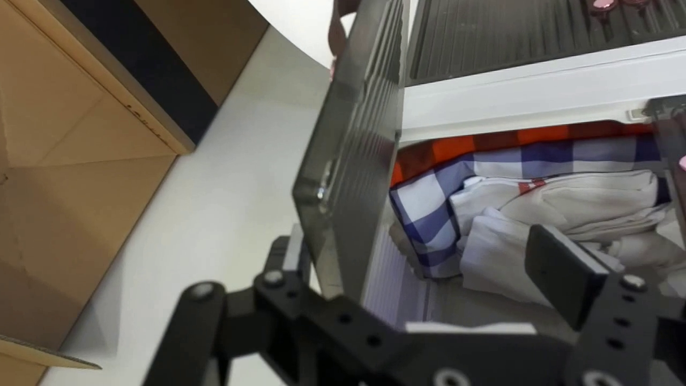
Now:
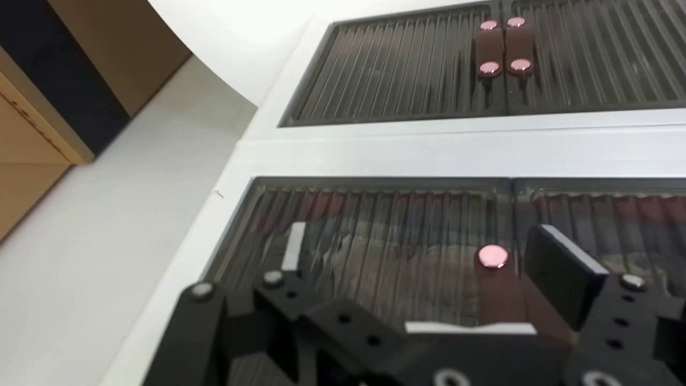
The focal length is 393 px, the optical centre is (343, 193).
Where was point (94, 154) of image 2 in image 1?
[194, 143]
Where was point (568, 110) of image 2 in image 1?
out of view
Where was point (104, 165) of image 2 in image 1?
[204, 153]
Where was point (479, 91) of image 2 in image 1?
[596, 26]
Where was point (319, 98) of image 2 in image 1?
[430, 57]
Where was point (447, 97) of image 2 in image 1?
[562, 37]
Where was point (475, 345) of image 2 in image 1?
on the gripper
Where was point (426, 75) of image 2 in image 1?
[534, 19]
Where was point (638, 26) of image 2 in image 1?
out of view
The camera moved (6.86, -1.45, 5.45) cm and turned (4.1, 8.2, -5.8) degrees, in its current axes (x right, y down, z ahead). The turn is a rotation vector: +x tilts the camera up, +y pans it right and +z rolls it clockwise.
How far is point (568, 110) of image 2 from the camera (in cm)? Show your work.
In image 1: out of view, so can't triangulate
Estimated depth ≈ 28.6 cm
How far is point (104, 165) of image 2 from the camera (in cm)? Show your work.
In image 1: (204, 153)
Lens distortion: small
Without the rotation = (204, 153) rotated by (-4.1, -8.2, 5.8) degrees = (142, 162)
Parallax in x = 142 - 104 = 38 px
Pixels from centre = 142 - 343 = -201 px
Depth = (focal length × move right - pixels from centre × move ahead) / parallax = (393 × 6.86 - (-201) × 5.45) / 38 = (2695.98 - (-1095.45)) / 38 = 3791.43 / 38 = 99.8 cm
